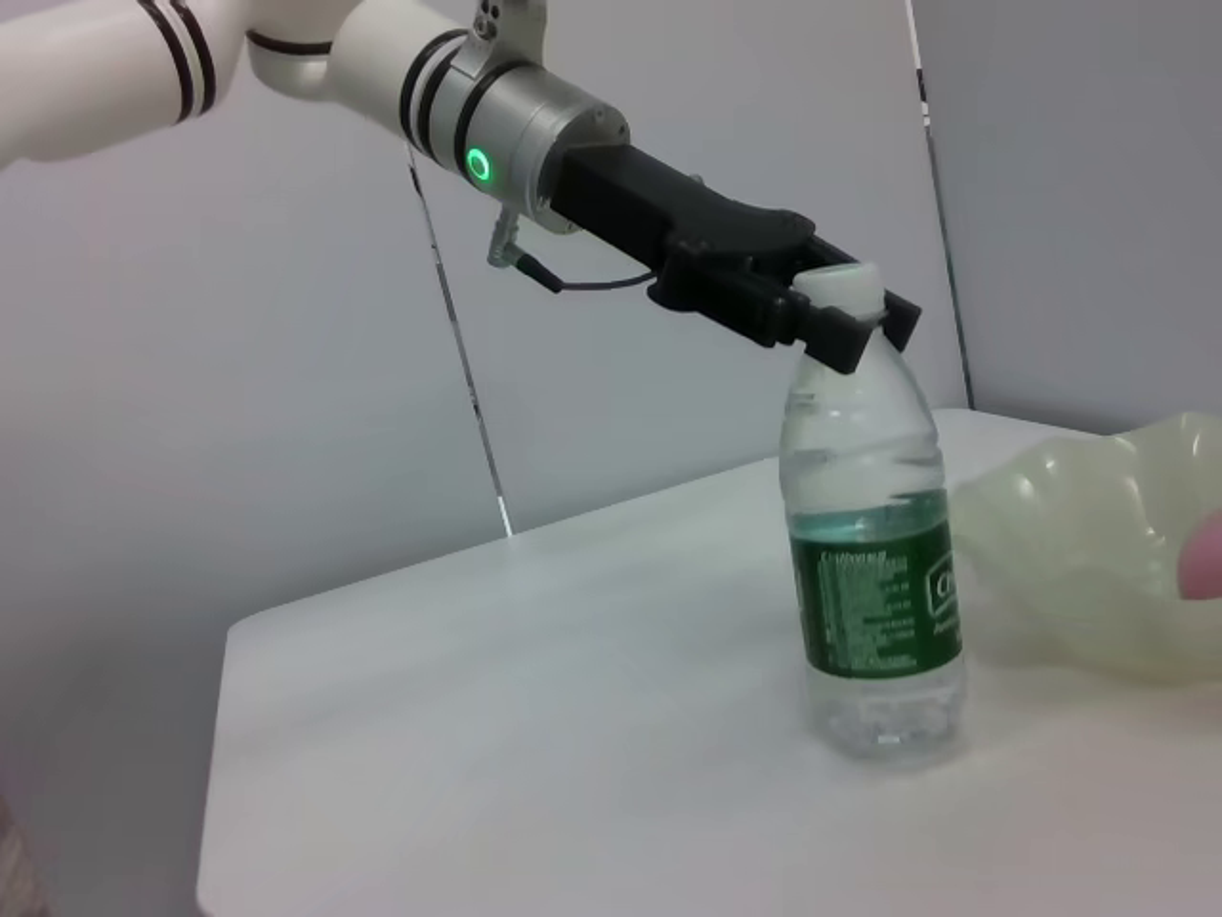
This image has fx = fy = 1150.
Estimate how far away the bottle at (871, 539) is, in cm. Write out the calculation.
True size ≈ 14.9 cm
Opposite edges: (849, 377), (901, 758)
Size in pixels = √((901 − 849)² + (758 − 377)²) = 385 px
Distance from the camera = focal length × true size ÷ size in pixels = 1150 × 14.9 ÷ 385 = 44.5 cm
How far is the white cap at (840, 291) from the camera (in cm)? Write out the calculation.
True size ≈ 3.1 cm
Opposite edges: (797, 291), (884, 291)
Size in pixels = 884 − 797 = 87 px
Distance from the camera = focal length × true size ÷ size in pixels = 1150 × 3.1 ÷ 87 = 41.0 cm
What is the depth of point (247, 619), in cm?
82.3
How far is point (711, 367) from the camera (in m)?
0.916
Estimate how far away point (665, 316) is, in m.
0.898
